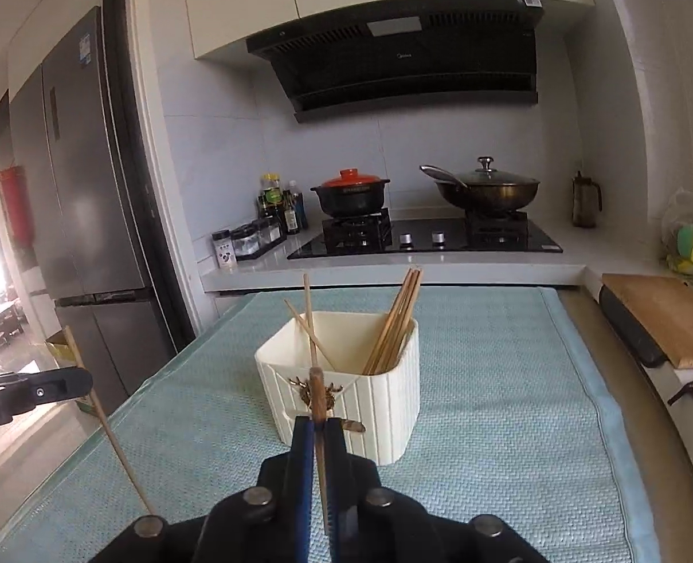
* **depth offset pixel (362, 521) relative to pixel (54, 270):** -1101 mm
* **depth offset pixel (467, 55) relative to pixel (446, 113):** -240 mm
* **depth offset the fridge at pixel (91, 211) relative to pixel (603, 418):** 627 mm
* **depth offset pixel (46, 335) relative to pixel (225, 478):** 1646 mm
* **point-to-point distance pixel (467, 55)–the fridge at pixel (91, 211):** 1344 mm
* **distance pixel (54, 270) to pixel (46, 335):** 1414 mm
